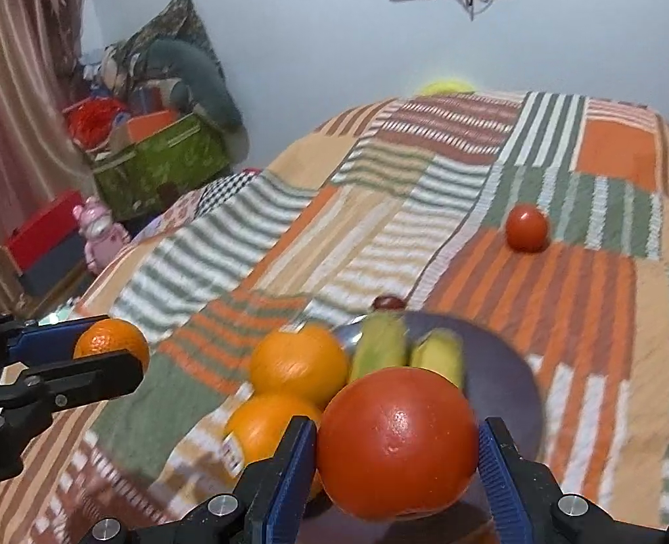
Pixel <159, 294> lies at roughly seventeen inches from the camera.
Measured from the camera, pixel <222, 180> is forty-one inches away.
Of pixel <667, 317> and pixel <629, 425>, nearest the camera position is pixel <629, 425>.
